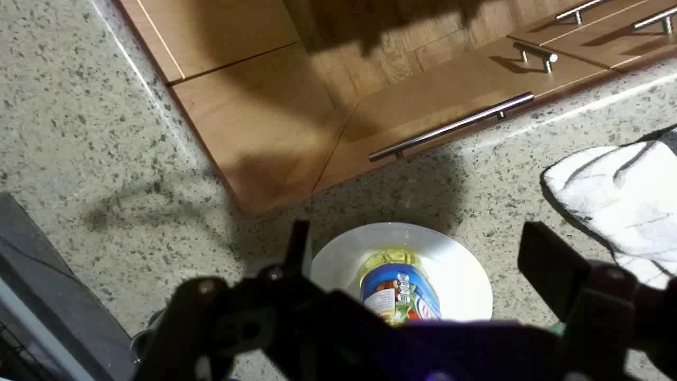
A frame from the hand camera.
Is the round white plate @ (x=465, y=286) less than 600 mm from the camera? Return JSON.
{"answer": true}
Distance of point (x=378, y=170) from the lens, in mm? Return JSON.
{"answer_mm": 417}
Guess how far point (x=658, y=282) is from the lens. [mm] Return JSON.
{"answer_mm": 420}
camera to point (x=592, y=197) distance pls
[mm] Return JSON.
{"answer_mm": 371}
